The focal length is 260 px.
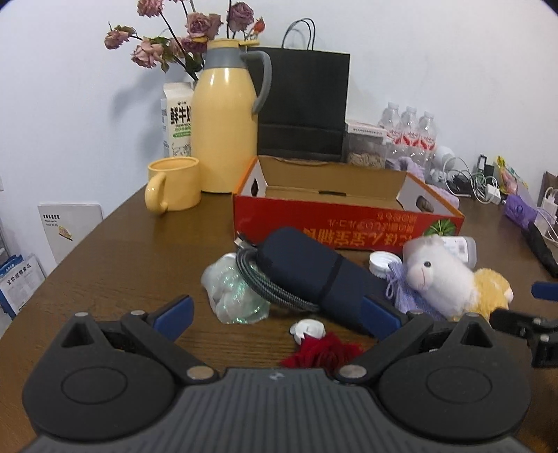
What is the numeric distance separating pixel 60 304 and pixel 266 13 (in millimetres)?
787

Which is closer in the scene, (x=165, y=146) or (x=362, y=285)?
(x=362, y=285)

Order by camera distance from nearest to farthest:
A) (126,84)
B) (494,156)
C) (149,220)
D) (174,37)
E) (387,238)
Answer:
1. (387,238)
2. (149,220)
3. (174,37)
4. (126,84)
5. (494,156)

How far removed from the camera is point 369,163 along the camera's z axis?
61.3 cm

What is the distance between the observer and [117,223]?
0.383 meters

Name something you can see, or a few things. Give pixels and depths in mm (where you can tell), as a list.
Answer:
- open red cardboard box (349,220): 315 mm
- coiled cable (258,279)
- yellow mug (174,188): 407 mm
- clear crinkled bag (234,289)
- navy pouch (314,268): 227 mm
- yellow thermos (225,129): 446 mm

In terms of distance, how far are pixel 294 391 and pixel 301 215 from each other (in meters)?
0.270

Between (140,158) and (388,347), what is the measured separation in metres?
0.863

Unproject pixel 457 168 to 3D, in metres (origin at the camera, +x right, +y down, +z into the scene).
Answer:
(0.607, -0.218, 0.711)

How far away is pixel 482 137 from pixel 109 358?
105.0 cm

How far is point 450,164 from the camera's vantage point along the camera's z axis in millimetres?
661

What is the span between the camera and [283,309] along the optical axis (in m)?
0.245

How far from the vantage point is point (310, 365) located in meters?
0.160

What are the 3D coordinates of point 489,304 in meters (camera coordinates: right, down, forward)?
(0.182, 0.062, 0.162)

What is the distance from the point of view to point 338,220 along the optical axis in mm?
316

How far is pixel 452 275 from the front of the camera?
0.190 m

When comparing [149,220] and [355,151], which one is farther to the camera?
[355,151]

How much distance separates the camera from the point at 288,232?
258 mm
